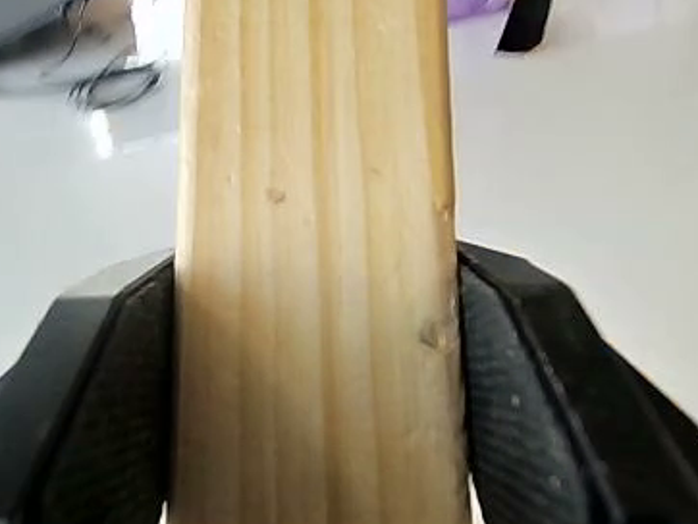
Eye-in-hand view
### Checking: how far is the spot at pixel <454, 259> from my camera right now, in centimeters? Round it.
9 cm.

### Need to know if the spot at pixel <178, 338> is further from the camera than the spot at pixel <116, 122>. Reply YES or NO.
NO.

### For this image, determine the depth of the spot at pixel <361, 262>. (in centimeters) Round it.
8 cm.

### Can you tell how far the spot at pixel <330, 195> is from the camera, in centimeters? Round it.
8 cm.

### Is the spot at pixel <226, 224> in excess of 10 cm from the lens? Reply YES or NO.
NO.

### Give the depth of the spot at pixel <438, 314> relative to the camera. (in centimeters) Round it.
8 cm.

